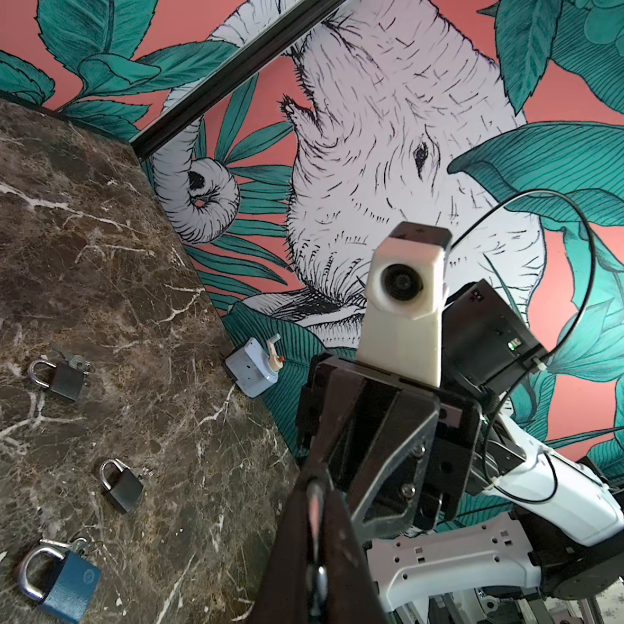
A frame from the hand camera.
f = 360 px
To keep clear of the blue padlock located at (73,578), should the operator jog the gripper to the right or left, as seen in the camera image?
(A) left (B) right
Answer: B
If this image were spun half a turn, would the gripper appear left of the black padlock located at (123,493)?
(A) no (B) yes
Answer: B
Which half, top or bottom, does the blue padlock located at (73,578) occupy after the frame is given a three-quarter turn clockwise?
(A) top (B) bottom
Answer: B
